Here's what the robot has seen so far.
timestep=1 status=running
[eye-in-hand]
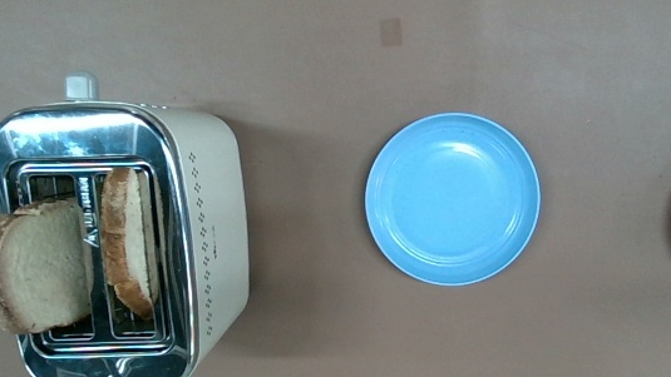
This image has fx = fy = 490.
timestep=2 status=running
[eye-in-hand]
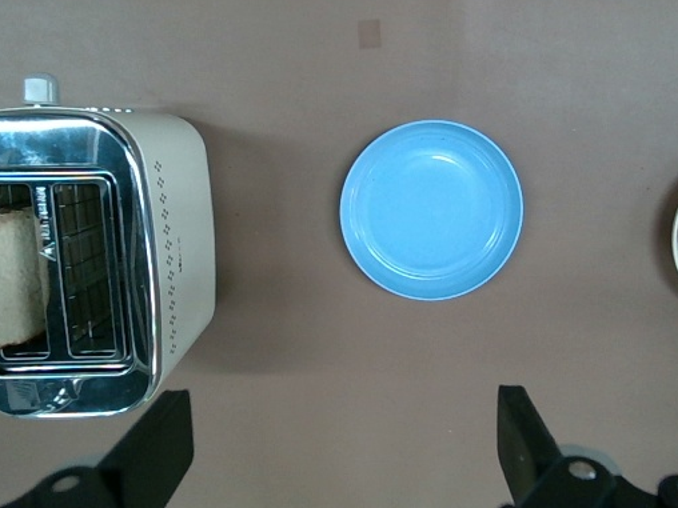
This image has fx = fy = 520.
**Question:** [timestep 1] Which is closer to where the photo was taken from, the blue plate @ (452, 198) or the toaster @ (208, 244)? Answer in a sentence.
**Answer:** Looking at the blue plate @ (452, 198) and the toaster @ (208, 244), the camera sits closer to the toaster.

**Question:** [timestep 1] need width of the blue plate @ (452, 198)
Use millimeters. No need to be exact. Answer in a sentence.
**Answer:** The span of the blue plate @ (452, 198) from edge to edge is 199 millimetres.

